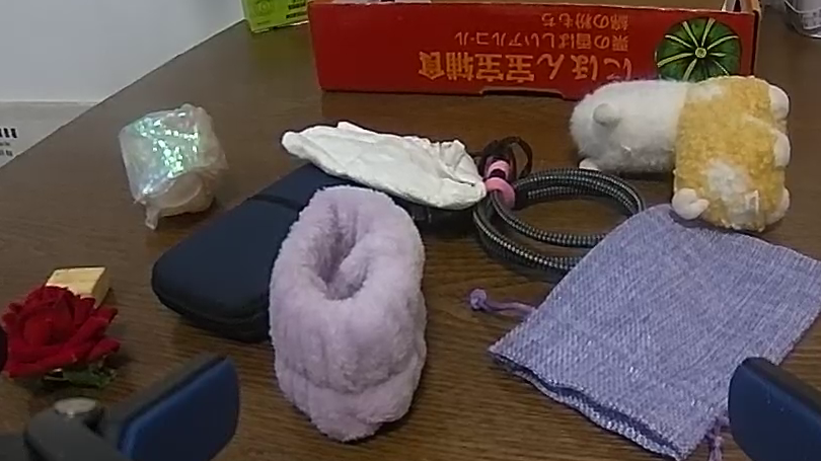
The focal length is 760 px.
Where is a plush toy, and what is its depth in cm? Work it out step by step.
Location: (735, 119)
Endpoints: (675, 149), (789, 156)
Span in the image = √((789 − 675)² + (156 − 149)²) = 114 px
Real span ≈ 5.4 cm
Depth = focal length × real span / span in the image = 760 × 5.4 / 114 = 36.0 cm
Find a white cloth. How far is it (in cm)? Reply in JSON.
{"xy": [431, 173], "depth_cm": 36.6}
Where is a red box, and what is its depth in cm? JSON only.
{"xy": [425, 22], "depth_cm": 52.0}
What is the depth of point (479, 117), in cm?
50.4
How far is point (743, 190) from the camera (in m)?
0.330
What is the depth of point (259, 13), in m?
0.754
